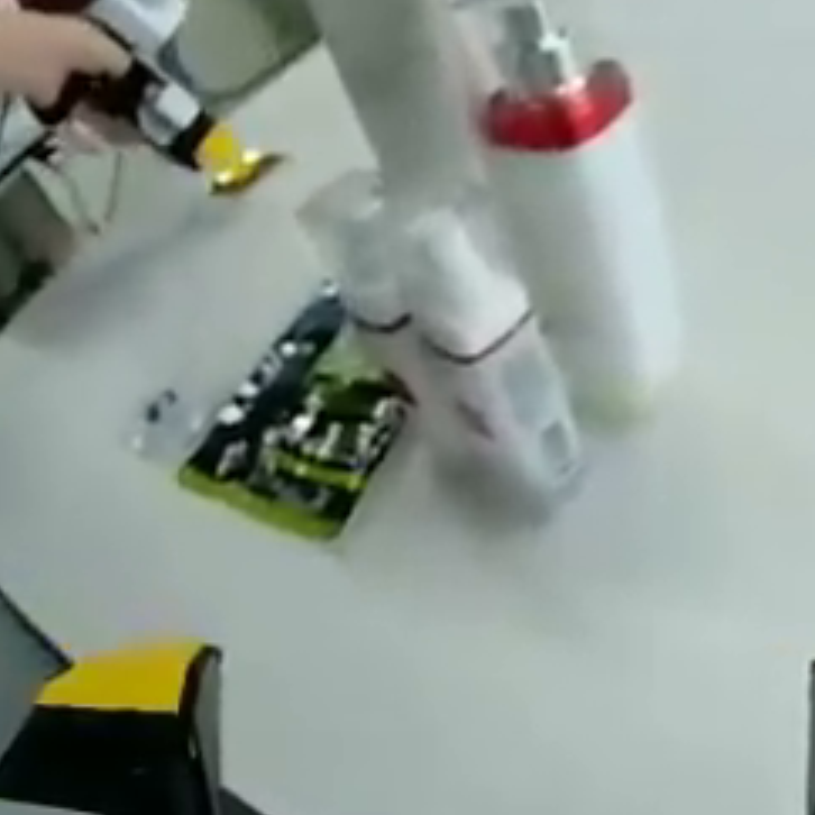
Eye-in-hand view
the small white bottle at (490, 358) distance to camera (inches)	8
